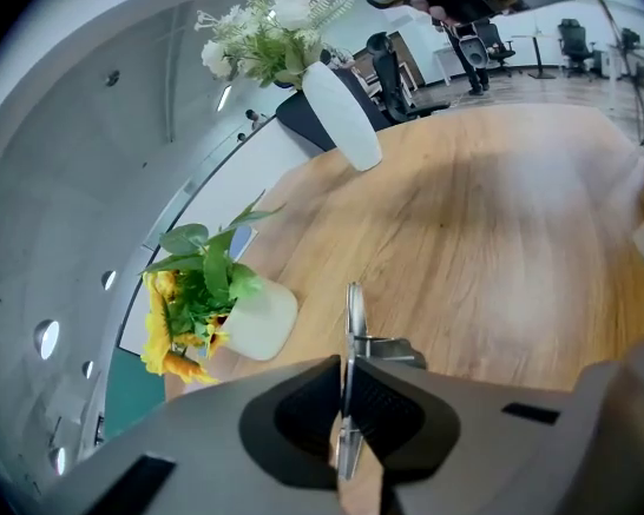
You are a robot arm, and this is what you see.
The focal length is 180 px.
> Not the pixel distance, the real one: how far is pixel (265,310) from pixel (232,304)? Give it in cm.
Roughly 3.6 cm.
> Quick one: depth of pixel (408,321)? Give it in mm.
133 mm or so.
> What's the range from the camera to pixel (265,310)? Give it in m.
0.189 m from the camera.
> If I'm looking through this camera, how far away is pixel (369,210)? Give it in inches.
About 9.7 in from the camera.
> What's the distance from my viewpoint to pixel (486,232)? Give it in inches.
Maybe 4.9 in.
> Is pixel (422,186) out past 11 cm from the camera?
Yes.
